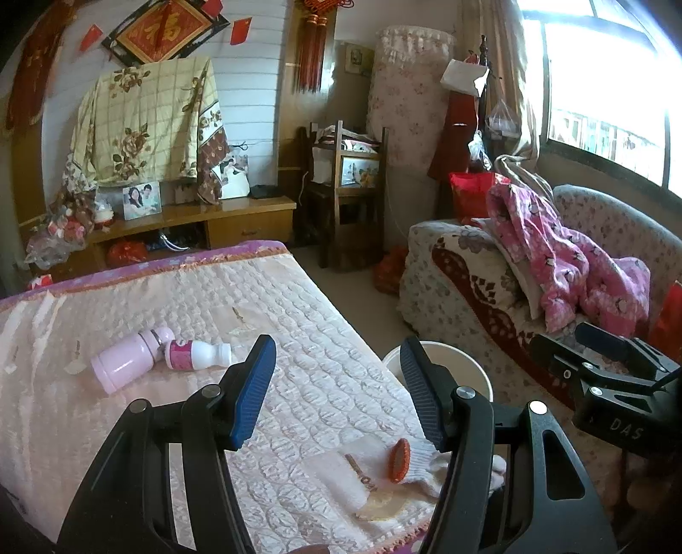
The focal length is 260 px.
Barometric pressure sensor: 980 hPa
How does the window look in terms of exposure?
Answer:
The window is very bright and mostly washed out.
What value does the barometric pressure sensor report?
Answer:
980 hPa
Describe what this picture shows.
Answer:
A black two-fingered gripper is held over a quilted bed with two bottles lying on it, in a home with a floral sofa, a wooden cabinet and red hanging decorations.
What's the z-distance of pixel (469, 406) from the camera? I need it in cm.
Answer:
About 6.9 centimeters.
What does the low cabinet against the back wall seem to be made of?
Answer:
It seems to be made of wood.
